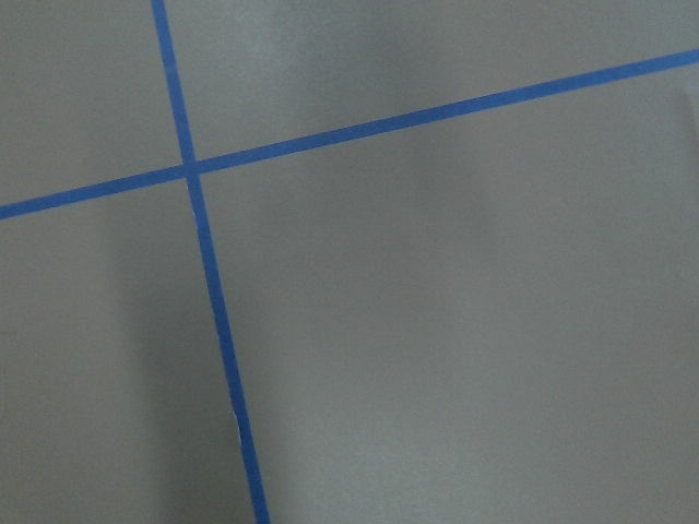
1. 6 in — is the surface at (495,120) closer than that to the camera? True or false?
false
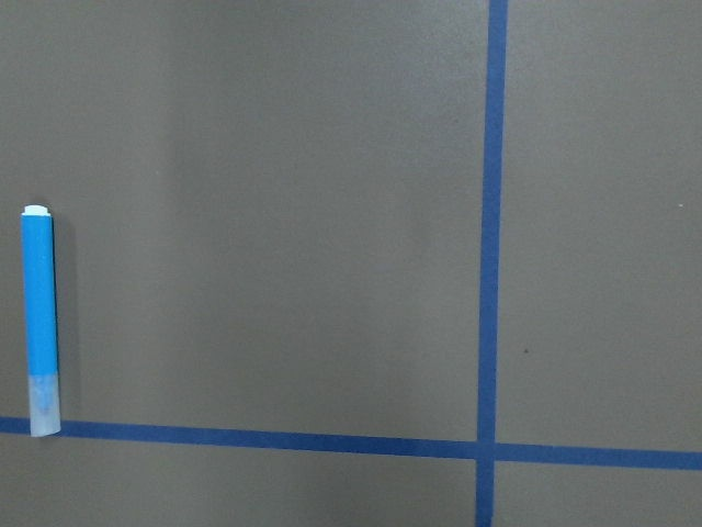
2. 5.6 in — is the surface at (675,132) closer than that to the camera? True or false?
false
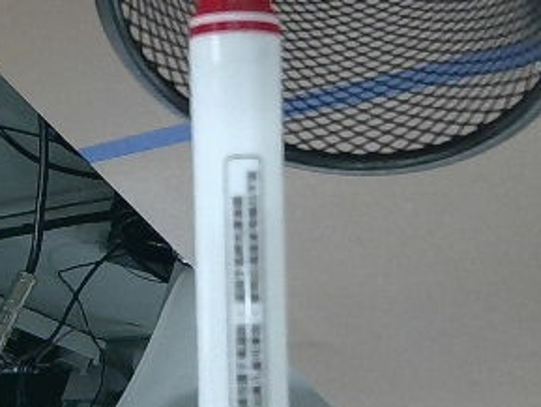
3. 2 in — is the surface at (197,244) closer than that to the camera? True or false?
false
